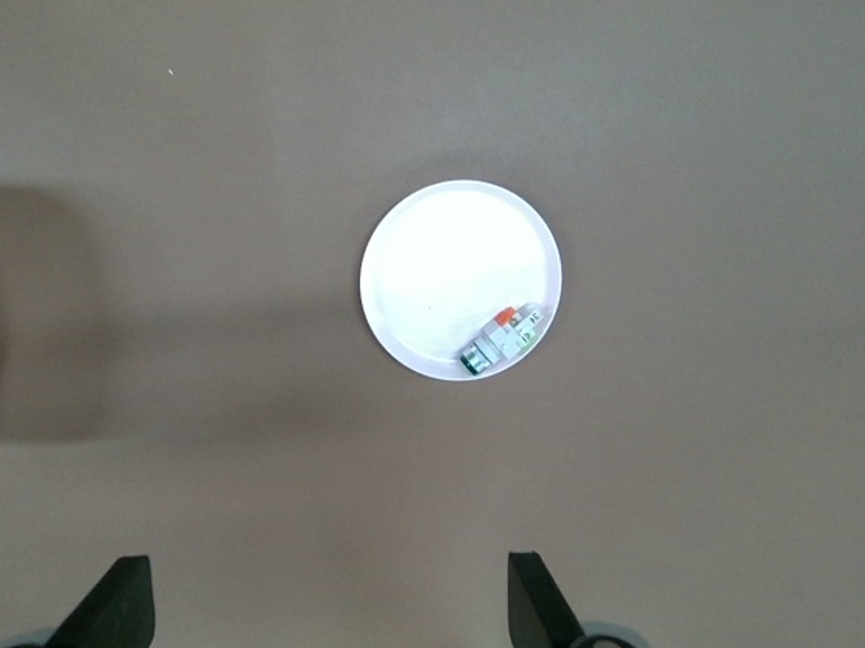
what correction lines the end effector up with the white plate @ column 462, row 251? horizontal and vertical
Answer:
101 mm right / 98 mm up
How far ahead of your fingertips is the white plate @ column 462, row 251, counting only the way the gripper faces?
Answer:
412 mm
